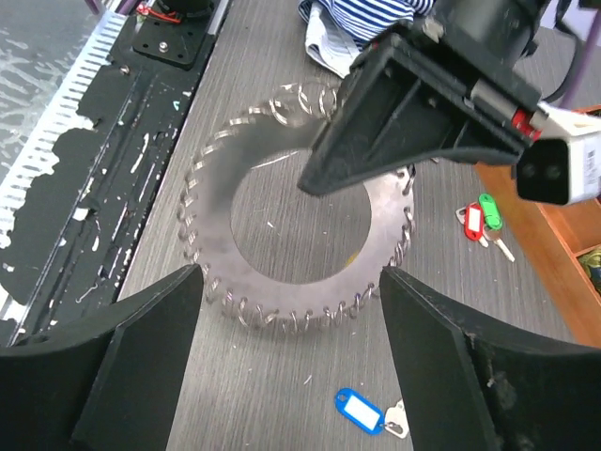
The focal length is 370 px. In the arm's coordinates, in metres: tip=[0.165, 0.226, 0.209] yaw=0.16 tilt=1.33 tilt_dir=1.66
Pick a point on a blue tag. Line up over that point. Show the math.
Blue tag: pixel (353, 406)
Spot straight below the gripper: (252, 321)
Offset right in the picture ≈ 0.108 m
Offset up in the picture ≈ -0.048 m
Picture right, in the arm's axes = (cos(yaw), sin(yaw)) = (cos(0.16), sin(0.16)) = (0.987, 0.159)
Picture up, in the arm's axes = (-sin(yaw), cos(yaw)) = (-0.159, 0.987)
Move = offset right * picture right + offset up * picture up = 0.108 * (0.987, 0.159) + (-0.048) * (-0.159, 0.987) = (0.114, -0.030) m
Target = tip + move = (0.165, 0.226) + (0.114, -0.030) = (0.279, 0.196) m
Length of the move = sqrt(0.114^2 + (-0.030)^2) = 0.118 m
Lined up already (within 0.02 m)? 0.118 >= 0.02, so no
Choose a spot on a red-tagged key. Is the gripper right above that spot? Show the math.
Red-tagged key: pixel (474, 216)
Spot straight below the gripper: (252, 321)
Offset right in the picture ≈ 0.270 m
Offset up in the picture ≈ 0.154 m
Picture right, in the arm's axes = (cos(yaw), sin(yaw)) = (cos(0.16), sin(0.16)) = (0.987, 0.159)
Picture up, in the arm's axes = (-sin(yaw), cos(yaw)) = (-0.159, 0.987)
Move = offset right * picture right + offset up * picture up = 0.270 * (0.987, 0.159) + 0.154 * (-0.159, 0.987) = (0.242, 0.195) m
Target = tip + move = (0.165, 0.226) + (0.242, 0.195) = (0.407, 0.421) m
Length of the move = sqrt(0.242^2 + 0.195^2) = 0.311 m
Lined up (within 0.02 m)? 0.311 >= 0.02, so no
